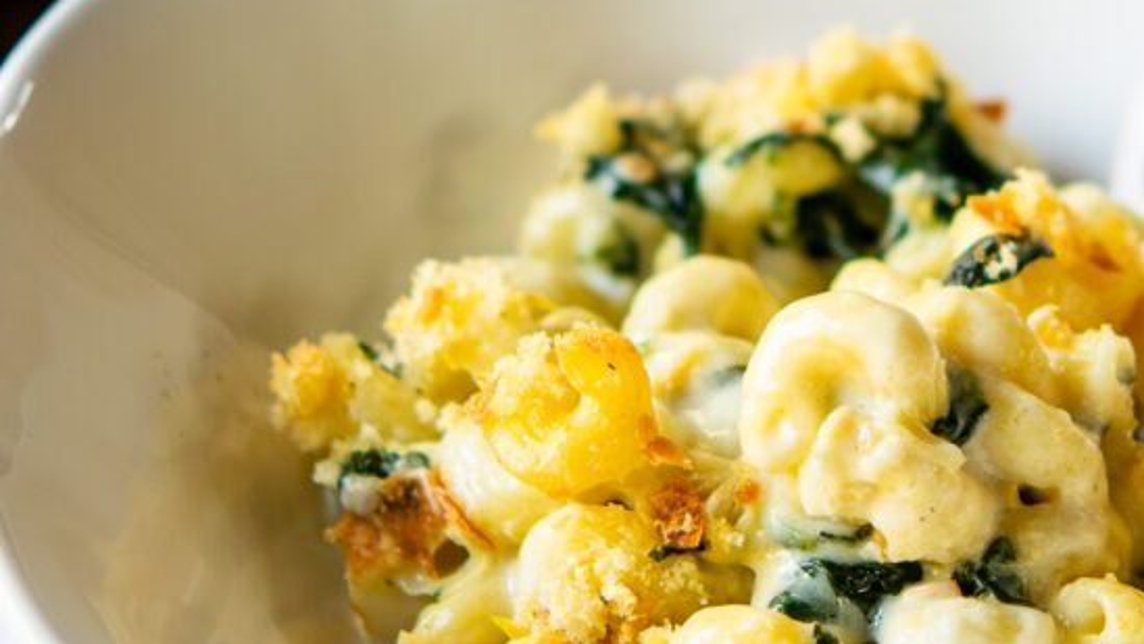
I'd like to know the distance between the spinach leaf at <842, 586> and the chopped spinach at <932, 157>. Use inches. 3.1 in
